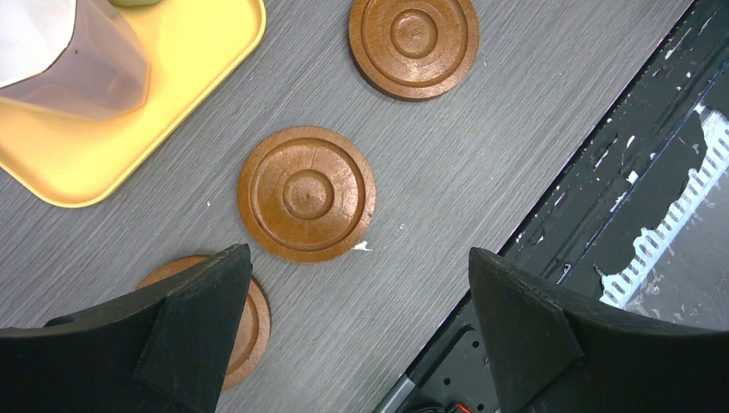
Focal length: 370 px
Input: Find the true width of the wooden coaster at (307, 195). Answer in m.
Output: 0.108 m
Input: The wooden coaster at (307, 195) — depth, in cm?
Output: 30.2 cm
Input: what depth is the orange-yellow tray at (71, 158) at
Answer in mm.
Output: 278 mm
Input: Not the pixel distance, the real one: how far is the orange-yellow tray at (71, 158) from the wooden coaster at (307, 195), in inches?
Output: 7.0 in
